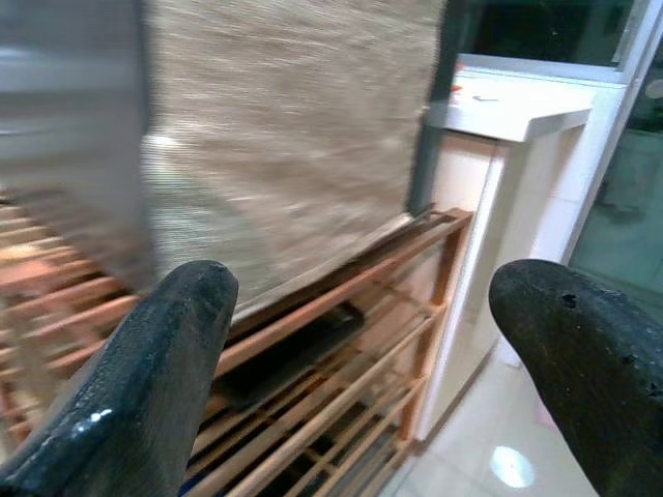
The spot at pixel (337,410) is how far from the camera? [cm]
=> 55.2 cm
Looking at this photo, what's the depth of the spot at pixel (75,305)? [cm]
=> 38.5 cm
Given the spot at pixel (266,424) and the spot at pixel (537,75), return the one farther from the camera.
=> the spot at pixel (537,75)
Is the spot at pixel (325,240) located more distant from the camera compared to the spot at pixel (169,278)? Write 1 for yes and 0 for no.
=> 1
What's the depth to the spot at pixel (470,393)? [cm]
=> 111.9 cm
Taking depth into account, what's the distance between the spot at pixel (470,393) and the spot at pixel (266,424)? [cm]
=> 77.2 cm
